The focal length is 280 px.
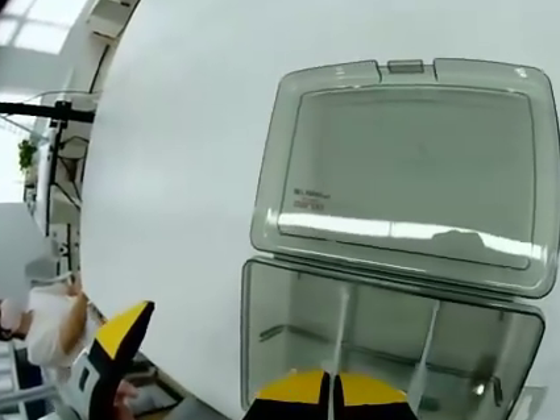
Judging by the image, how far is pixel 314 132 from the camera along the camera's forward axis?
0.161m

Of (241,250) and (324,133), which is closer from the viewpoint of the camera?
(324,133)

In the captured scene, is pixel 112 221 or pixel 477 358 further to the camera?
pixel 112 221

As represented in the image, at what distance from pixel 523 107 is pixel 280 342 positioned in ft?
0.721

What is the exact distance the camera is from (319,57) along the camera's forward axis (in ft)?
0.642

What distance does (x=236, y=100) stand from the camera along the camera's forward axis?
0.244m

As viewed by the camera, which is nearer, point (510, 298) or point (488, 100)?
point (510, 298)

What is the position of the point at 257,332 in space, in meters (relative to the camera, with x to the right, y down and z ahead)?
(-0.017, 0.078, 0.168)

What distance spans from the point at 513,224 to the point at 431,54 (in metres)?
0.123

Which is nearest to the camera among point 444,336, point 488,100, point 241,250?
point 488,100

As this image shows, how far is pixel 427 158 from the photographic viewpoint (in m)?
0.123

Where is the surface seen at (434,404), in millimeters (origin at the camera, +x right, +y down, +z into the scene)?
(94, 124, 125)

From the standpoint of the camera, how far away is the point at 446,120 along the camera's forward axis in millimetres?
118

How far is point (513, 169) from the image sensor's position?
0.097 meters

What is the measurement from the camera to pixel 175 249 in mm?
284

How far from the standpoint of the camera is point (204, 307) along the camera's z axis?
252mm

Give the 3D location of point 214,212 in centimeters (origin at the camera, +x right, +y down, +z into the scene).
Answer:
(-6.0, 0.1, 24.8)

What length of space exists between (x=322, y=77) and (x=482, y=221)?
12.3 centimetres

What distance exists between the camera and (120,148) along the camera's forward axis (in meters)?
0.411

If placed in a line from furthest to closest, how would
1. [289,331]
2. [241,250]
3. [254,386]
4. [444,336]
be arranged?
[241,250] → [289,331] → [254,386] → [444,336]

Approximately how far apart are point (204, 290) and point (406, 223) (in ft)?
0.646

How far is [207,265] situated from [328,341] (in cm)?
13.3

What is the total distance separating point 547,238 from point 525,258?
0.048ft
